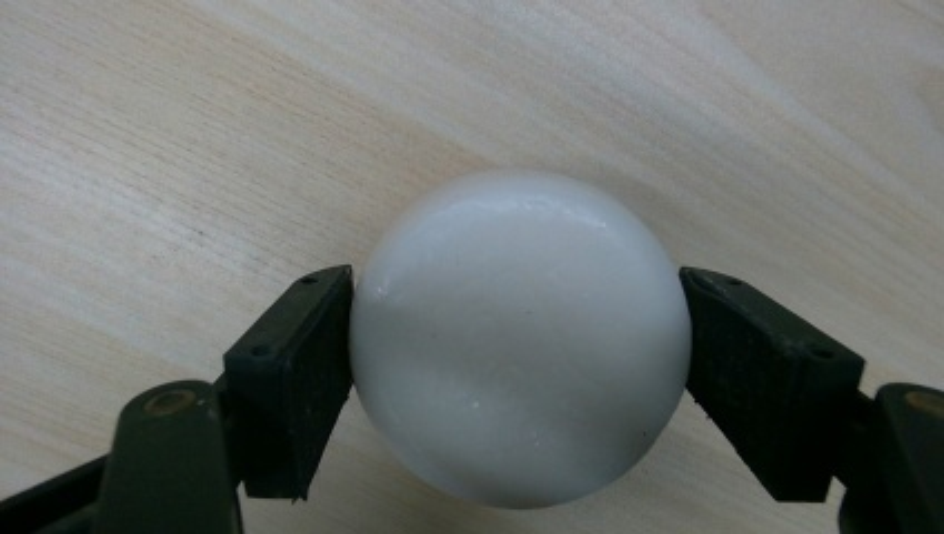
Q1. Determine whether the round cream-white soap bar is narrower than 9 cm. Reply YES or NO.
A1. YES

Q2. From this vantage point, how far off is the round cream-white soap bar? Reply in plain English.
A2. Somewhere near 7 cm.

